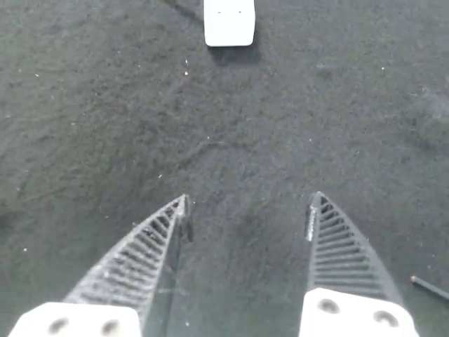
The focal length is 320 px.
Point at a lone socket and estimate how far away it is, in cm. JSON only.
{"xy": [229, 21], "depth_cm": 18.8}
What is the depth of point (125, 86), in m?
0.193
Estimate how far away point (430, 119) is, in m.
0.186
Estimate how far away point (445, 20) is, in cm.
20.9
